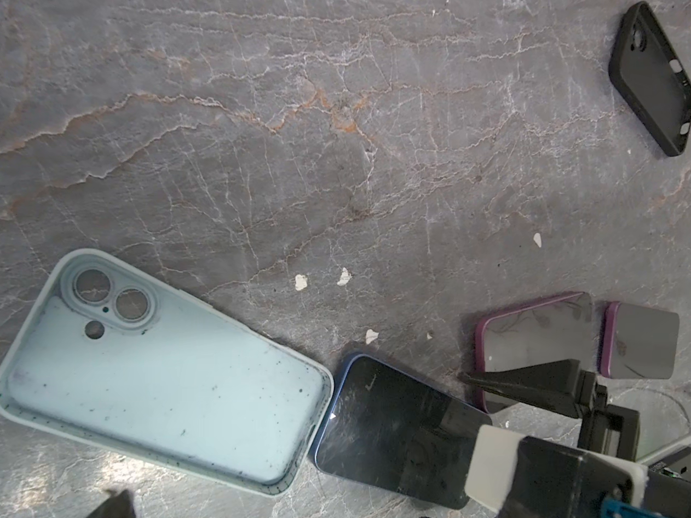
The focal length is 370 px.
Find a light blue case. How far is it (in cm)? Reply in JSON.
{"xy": [183, 390], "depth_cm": 18.8}
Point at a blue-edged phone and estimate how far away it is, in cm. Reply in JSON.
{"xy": [395, 438], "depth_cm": 24.3}
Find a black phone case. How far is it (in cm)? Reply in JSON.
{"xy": [646, 71], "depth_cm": 35.8}
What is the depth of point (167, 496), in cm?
18.9
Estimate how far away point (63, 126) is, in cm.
16.0
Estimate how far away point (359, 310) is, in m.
0.234
